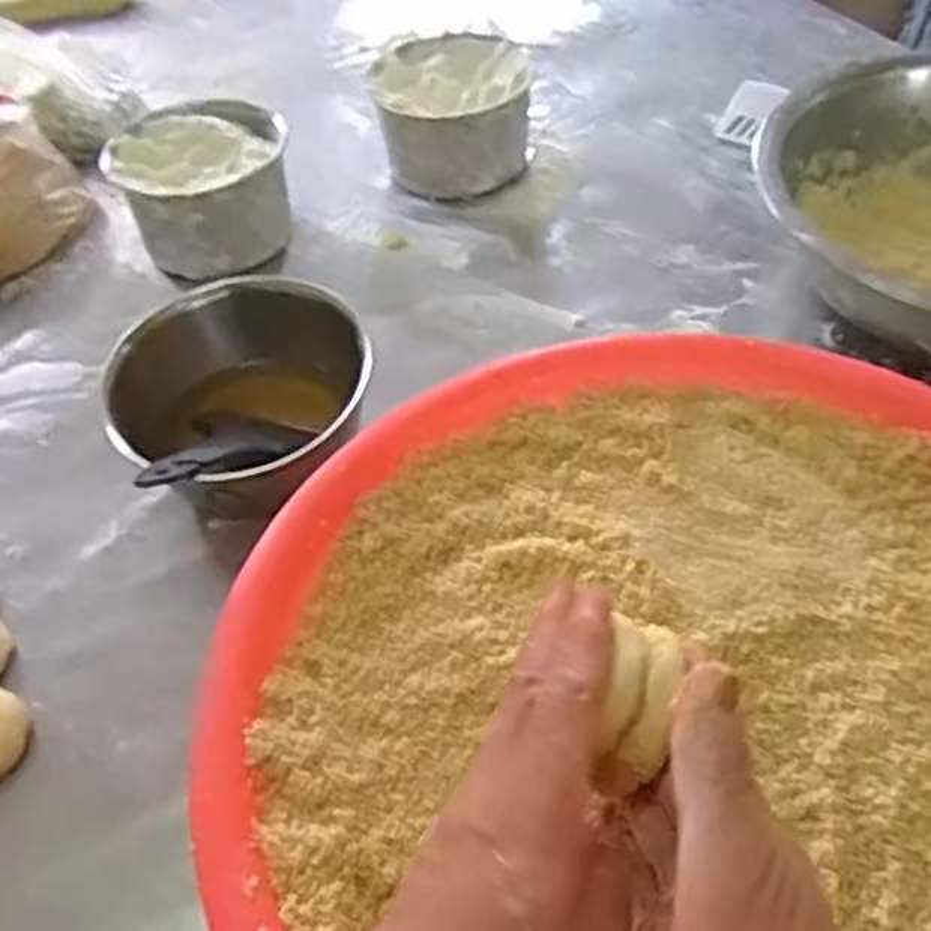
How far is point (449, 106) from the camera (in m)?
0.844
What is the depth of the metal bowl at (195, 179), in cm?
83.6
